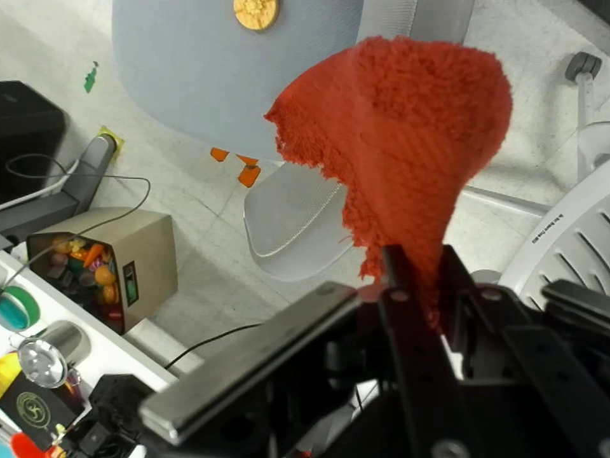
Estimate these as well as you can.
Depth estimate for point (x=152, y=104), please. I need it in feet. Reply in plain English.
Point (x=152, y=104) sits 2.9 ft from the camera.
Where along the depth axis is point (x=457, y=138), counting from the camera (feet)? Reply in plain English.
The depth at point (x=457, y=138) is 0.5 ft.
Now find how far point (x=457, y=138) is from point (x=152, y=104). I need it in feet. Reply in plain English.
From point (x=152, y=104) to point (x=457, y=138) it is 2.8 ft.
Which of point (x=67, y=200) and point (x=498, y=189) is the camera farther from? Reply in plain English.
Between point (x=67, y=200) and point (x=498, y=189), the object deeper in the scene is point (x=67, y=200).
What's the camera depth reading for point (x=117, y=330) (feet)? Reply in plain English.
The z-distance from the camera to point (x=117, y=330) is 4.4 ft.
